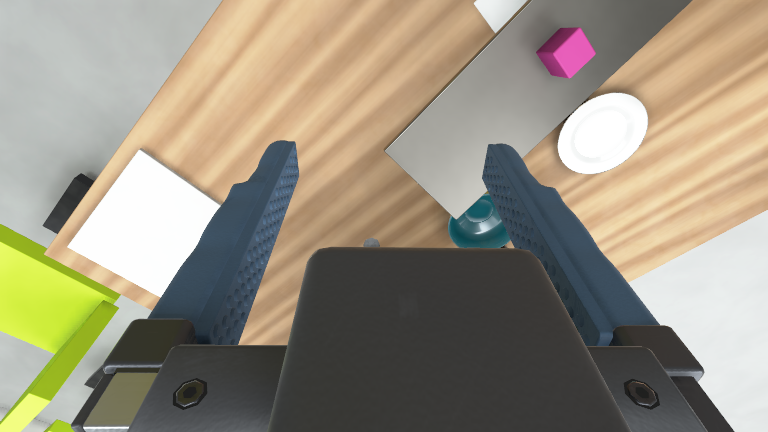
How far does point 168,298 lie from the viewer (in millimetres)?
85

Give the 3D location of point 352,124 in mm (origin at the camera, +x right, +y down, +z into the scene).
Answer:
(-48, -139, 584)

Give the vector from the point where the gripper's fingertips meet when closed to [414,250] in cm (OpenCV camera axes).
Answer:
(0.1, 2.9, -11.6)

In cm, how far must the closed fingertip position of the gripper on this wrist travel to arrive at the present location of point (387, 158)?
45.5

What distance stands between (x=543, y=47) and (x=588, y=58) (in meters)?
0.04

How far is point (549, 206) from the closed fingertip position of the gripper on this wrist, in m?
0.07

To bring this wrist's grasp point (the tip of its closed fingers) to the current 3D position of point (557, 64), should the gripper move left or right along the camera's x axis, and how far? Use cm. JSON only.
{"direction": "right", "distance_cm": 17.0}

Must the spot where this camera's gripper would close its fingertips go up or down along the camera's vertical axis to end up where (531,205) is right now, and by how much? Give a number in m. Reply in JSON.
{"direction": "down", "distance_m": 0.021}

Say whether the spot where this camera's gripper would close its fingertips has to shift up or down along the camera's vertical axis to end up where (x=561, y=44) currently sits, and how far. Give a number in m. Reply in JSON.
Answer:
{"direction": "up", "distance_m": 0.142}

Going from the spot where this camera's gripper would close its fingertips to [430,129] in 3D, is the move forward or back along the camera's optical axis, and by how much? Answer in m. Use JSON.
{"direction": "forward", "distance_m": 0.251}

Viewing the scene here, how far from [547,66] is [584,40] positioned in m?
0.04

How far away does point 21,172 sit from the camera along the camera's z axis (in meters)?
1.45

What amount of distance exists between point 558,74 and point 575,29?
0.144 feet

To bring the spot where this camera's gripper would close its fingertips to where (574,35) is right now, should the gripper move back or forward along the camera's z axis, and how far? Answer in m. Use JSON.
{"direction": "forward", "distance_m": 0.201}

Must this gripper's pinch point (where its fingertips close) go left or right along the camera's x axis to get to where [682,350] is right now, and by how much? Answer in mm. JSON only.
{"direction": "right", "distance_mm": 55}

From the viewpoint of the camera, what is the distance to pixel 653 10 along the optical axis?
1.328 feet

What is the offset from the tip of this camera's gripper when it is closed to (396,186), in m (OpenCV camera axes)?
(0.018, -0.025, 0.479)

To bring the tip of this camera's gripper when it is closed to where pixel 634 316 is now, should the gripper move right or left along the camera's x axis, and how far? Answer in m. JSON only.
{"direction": "right", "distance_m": 0.051}

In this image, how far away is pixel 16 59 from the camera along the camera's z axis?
48.15 inches

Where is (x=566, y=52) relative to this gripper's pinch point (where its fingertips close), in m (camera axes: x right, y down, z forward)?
(0.175, -0.135, 0.207)
